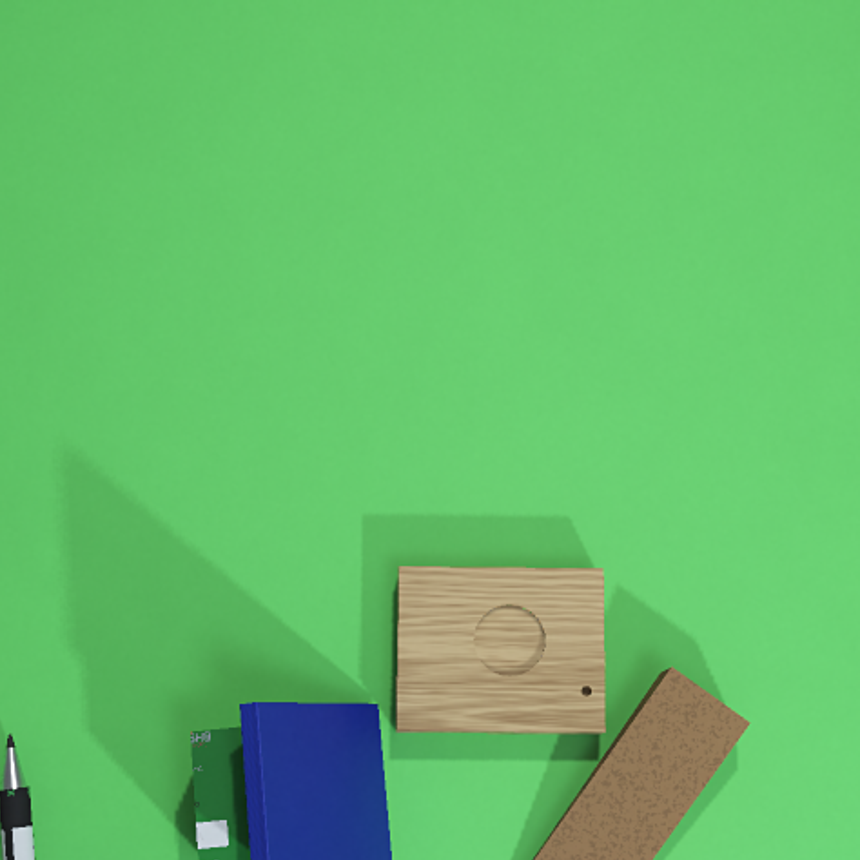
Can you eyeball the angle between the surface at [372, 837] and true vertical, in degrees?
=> Around 26 degrees
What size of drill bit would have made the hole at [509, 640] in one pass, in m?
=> Around 0.037 meters
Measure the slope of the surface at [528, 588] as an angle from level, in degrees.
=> Around 0 degrees
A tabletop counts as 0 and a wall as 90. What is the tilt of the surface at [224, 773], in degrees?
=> Around 0 degrees
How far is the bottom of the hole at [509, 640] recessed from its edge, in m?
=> Around 0.004 meters
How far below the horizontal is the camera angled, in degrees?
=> Around 77 degrees
